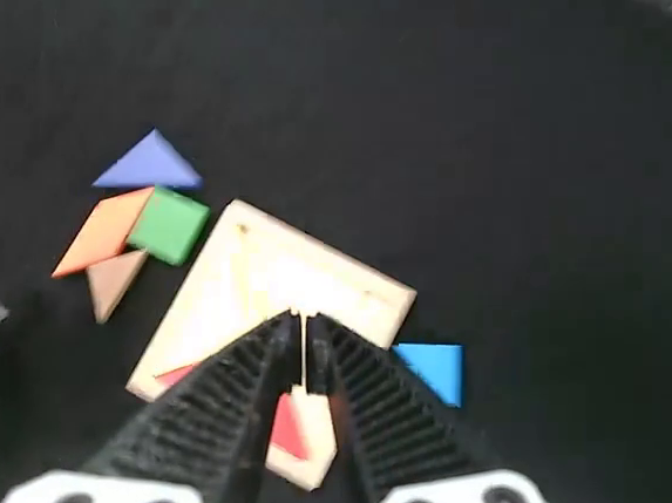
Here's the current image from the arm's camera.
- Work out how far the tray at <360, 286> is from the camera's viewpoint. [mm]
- Approximately 313 millimeters.
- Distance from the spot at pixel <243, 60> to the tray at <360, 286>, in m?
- Approximately 0.164 meters.
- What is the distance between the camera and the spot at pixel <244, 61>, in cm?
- Approximately 34.1 centimeters.
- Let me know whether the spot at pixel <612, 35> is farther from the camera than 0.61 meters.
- No.
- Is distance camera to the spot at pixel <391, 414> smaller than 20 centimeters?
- Yes.
